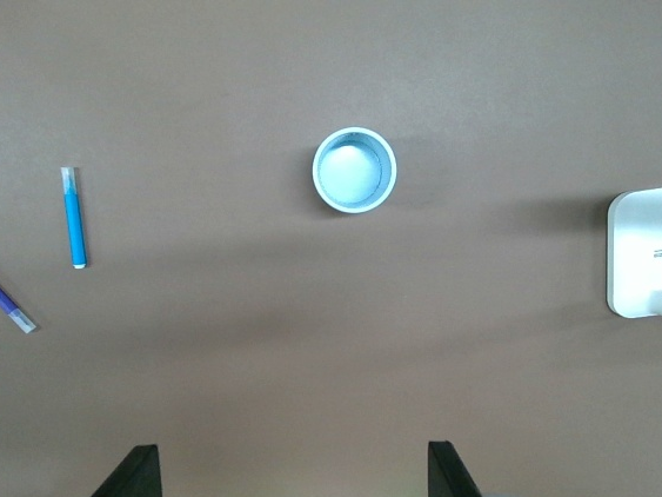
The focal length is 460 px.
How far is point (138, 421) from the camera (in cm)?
67.2
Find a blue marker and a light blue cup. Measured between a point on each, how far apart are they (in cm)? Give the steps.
Blue marker: pixel (67, 171), depth ≈ 58.1 cm
Light blue cup: pixel (354, 170), depth ≈ 55.8 cm
Difference in the image plane ≈ 36.7 cm
Depth difference = 58.1 − 55.8 = 2.3 cm
Straight-line distance = √(difference in the image plane² + depth difference²) = √(36.7² + 2.3²) = 36.8 cm
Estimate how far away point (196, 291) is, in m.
0.622
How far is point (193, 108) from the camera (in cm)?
56.4
